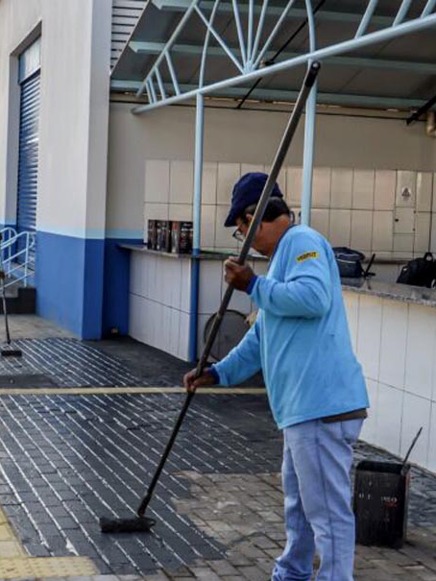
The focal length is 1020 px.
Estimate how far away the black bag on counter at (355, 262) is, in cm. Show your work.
Opposite edges: (335, 258), (374, 258)
True size: about 35.8 cm
Size in pixels = 374 - 335 = 39 px
Distance = focal length * true size / size in pixels = 1020 * 35.8 / 39 = 936.3 cm
